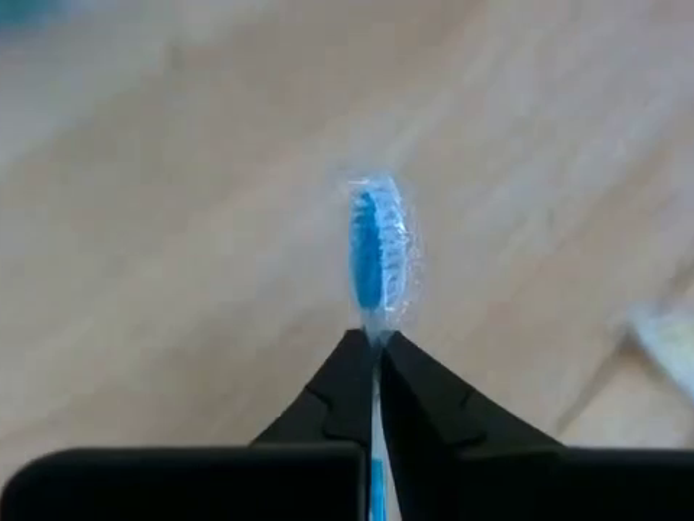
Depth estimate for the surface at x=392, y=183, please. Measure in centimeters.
Approx. 16.7 cm.

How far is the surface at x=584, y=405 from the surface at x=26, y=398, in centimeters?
Approx. 18.6 cm.

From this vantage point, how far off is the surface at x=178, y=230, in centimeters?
Approx. 14.5 cm.

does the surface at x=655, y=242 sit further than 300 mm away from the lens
No.

